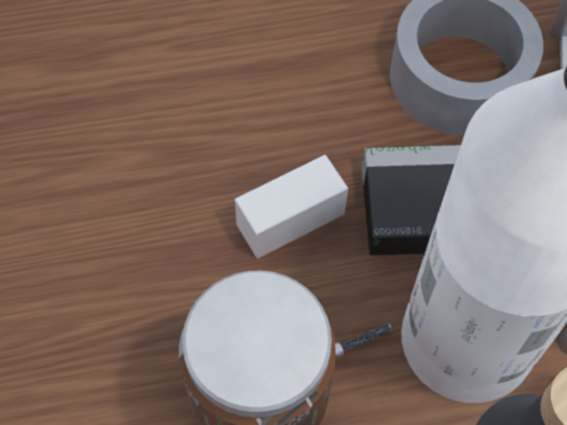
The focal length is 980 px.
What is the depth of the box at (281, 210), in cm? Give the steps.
Real size ~ 7.7 cm
Edges: (241, 231), (342, 179)
Apparent size = sqrt((342 - 241)**2 + (231 - 179)**2) = 114 px
Distance from the camera = focal length * real size / apparent size = 980 * 7.7 / 114 = 66.2 cm
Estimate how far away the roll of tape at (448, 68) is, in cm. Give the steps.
Real size ~ 10.4 cm
Edges: (391, 68), (538, 68)
Apparent size = 538 - 391 = 147 px
Distance from the camera = focal length * real size / apparent size = 980 * 10.4 / 147 = 69.3 cm
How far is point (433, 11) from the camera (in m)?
0.72
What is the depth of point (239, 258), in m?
0.67
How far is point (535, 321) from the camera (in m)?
0.50
